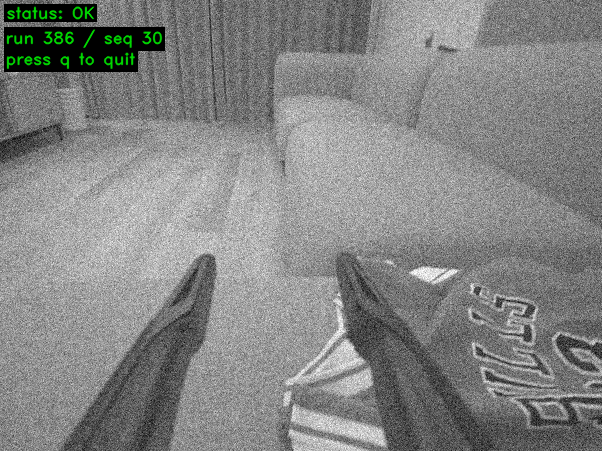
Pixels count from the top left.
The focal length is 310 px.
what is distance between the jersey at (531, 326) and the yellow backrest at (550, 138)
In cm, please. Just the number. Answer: 74
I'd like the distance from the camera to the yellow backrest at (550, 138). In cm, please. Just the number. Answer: 80
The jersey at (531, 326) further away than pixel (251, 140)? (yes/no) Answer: No.
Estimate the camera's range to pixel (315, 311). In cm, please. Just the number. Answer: 29
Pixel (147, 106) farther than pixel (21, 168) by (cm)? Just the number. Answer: 151
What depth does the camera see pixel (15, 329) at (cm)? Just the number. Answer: 24
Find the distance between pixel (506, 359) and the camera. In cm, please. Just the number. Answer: 23
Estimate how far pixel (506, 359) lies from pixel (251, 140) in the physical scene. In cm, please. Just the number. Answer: 249
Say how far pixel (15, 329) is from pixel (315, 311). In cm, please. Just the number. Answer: 27
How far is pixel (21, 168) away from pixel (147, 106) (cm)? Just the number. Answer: 177
